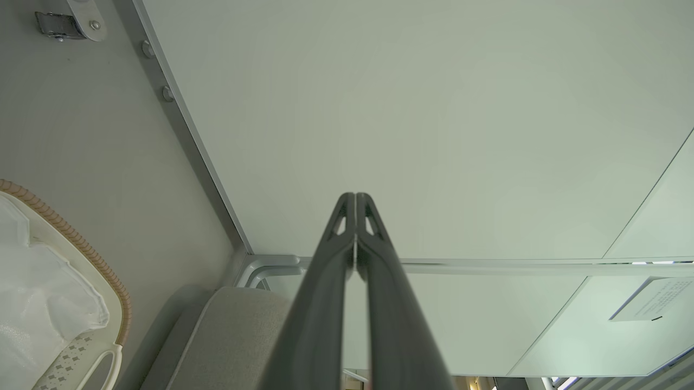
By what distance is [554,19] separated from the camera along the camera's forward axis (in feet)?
1.409

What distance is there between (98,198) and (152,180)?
128mm

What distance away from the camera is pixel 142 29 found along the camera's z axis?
544 mm

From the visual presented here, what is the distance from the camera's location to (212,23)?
1.586 feet

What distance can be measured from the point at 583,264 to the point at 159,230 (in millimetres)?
1163

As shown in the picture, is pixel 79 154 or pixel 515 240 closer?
pixel 79 154

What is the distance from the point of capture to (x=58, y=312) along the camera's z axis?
0.335 meters

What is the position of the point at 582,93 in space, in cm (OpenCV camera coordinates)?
(45.3, -17.8, 49.2)

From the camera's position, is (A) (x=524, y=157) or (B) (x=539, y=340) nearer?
(A) (x=524, y=157)

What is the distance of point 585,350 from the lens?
1071 millimetres

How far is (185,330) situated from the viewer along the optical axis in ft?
1.911

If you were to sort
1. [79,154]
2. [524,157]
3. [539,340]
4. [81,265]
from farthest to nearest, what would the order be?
[539,340], [524,157], [79,154], [81,265]

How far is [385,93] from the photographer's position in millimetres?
540

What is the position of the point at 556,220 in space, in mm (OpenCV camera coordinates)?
(553, 91, 685)

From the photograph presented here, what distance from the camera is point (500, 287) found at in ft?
2.885

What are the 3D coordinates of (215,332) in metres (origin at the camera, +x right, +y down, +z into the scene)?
(-0.287, 0.321, 0.564)

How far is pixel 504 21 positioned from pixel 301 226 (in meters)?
0.672

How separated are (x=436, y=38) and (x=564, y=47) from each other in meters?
0.226

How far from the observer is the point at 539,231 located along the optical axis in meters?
0.712

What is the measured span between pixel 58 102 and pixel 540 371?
1894mm

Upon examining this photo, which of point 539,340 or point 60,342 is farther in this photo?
point 539,340

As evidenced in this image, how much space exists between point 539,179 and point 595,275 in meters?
0.453

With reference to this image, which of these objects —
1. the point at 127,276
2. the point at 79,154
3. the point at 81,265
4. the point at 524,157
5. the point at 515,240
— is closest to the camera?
the point at 81,265
